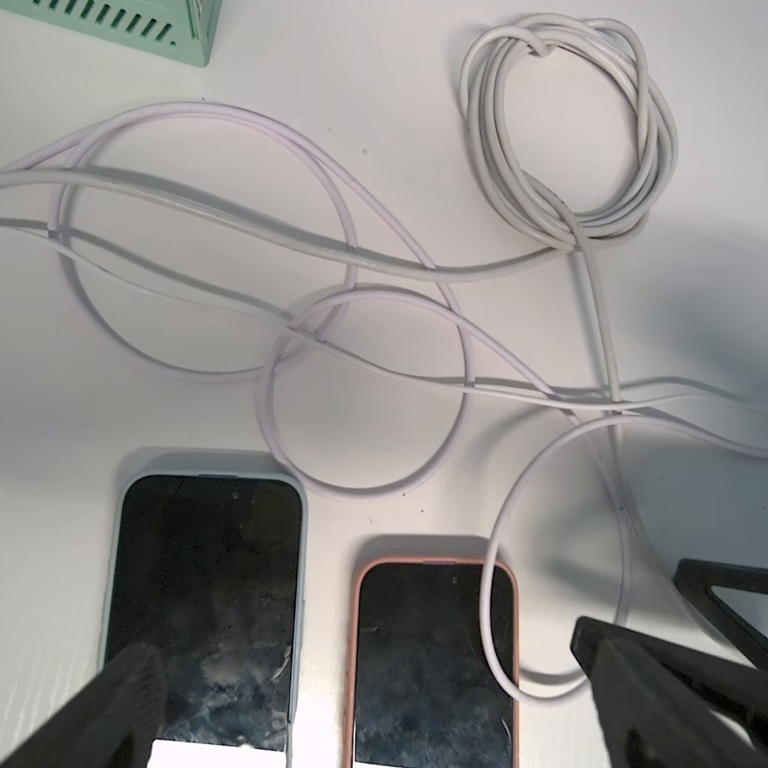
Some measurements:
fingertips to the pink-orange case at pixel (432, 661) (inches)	0.8 right, 4.2 down and 2.6 forward
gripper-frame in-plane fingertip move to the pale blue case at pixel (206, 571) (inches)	2.7 left and 2.6 down
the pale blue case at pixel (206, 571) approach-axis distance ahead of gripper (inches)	2.8
